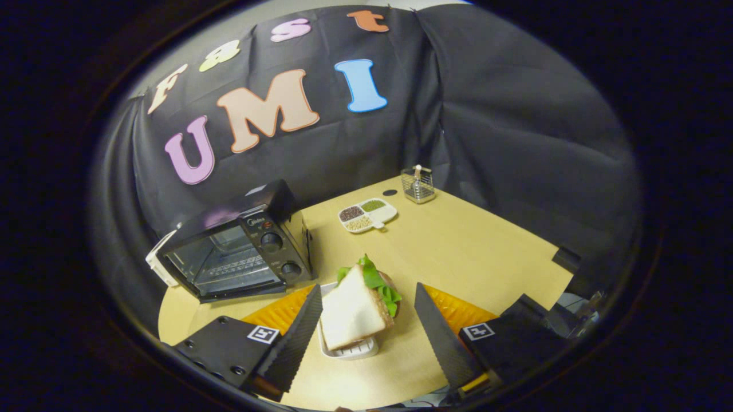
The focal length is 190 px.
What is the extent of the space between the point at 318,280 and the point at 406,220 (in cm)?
28.3

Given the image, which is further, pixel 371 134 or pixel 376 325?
pixel 371 134

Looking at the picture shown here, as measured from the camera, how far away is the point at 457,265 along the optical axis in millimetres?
325

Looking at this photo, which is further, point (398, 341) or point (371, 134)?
point (371, 134)

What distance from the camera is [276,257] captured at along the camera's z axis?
28.5 centimetres

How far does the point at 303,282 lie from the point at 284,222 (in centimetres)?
15.1

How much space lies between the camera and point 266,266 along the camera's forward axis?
35.9cm

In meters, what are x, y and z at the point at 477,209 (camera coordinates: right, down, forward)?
(0.297, -0.014, 0.463)

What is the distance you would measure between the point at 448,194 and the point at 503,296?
409 millimetres

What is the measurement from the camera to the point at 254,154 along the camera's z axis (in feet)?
1.960

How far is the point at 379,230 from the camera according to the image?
47.5 cm

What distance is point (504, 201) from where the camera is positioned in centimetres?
71.2

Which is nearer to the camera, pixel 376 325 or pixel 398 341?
pixel 376 325

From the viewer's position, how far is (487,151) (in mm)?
680

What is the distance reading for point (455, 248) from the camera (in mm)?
363

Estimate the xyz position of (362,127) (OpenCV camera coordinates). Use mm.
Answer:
(-36, -397, 688)

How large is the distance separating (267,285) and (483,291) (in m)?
0.410

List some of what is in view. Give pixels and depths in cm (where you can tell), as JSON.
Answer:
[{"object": "sandwich", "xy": [357, 309], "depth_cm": 18.0}, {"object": "toaster oven", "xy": [240, 249], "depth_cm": 42.2}, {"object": "wire holder", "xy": [417, 185]}, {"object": "wooden table", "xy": [458, 246], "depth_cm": 36.8}]
